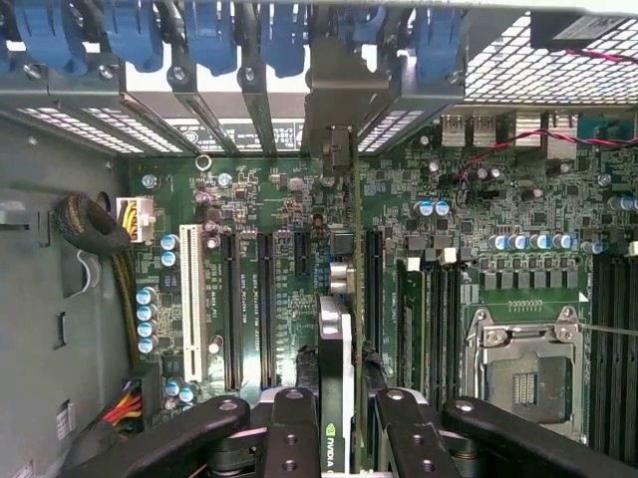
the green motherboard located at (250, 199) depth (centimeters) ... 22.4
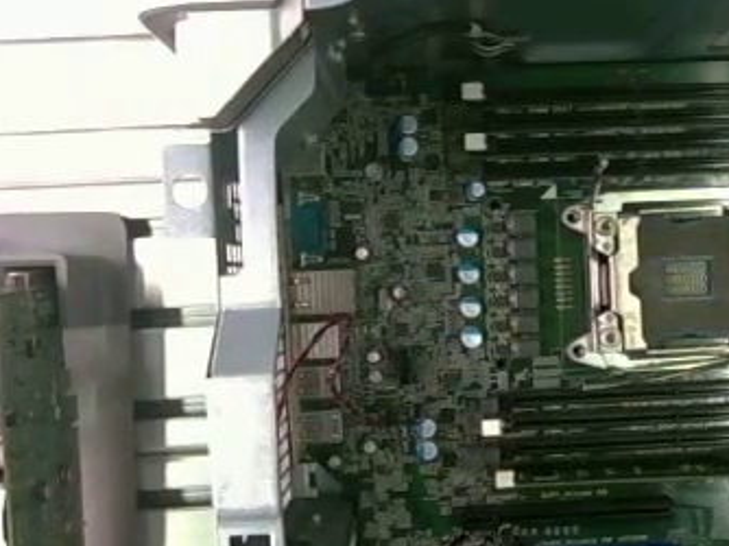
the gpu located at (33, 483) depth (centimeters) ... 32.1
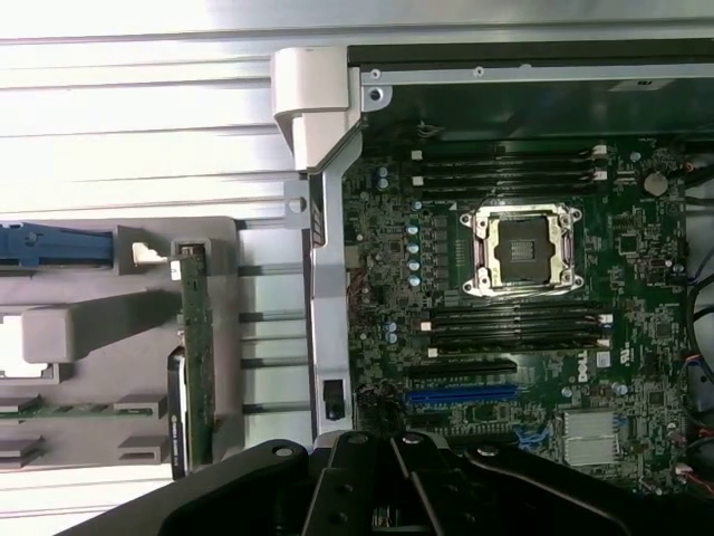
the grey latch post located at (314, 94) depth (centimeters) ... 20.6
